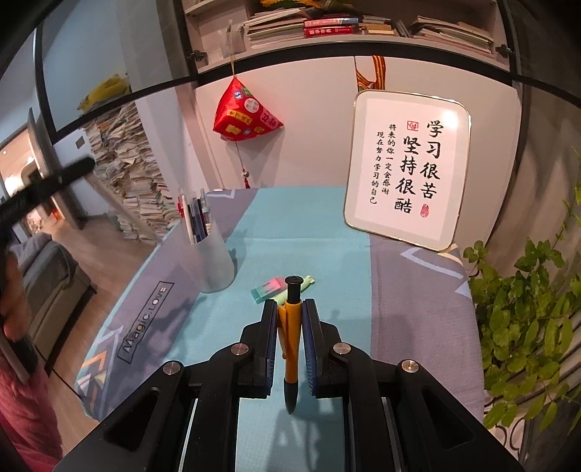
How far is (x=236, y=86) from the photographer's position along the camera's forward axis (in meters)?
0.500

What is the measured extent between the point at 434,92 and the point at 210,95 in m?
0.676

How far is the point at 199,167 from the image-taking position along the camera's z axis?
724mm

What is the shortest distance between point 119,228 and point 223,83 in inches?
66.67

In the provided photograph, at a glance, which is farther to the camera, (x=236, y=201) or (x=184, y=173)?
(x=184, y=173)

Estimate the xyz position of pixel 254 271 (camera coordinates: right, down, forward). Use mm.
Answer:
(-53, 36, 343)

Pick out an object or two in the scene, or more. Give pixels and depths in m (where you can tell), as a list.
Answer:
- red hanging ornament (245,116): 0.509 m
- leafy plant (527,316)
- framed calligraphy board (407,171): 0.295 m
- orange pen (291,338): 0.118 m
- frosted pen cup (214,254): 0.290 m
- pink-and-green eraser (268,288): 0.301 m

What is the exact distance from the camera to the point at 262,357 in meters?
0.075

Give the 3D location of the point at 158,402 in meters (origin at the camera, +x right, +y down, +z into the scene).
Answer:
(-0.039, 0.047, 0.047)

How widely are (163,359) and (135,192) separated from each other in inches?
48.42

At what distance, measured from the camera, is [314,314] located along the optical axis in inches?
4.10

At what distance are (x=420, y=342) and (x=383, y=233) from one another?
189 mm

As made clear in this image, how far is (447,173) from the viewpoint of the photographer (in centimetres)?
25.8

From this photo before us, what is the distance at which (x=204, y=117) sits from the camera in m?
0.638

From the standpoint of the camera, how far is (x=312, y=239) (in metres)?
0.374

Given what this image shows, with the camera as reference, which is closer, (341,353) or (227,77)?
(341,353)

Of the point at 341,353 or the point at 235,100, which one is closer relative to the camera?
the point at 341,353

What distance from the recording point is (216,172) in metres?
0.796
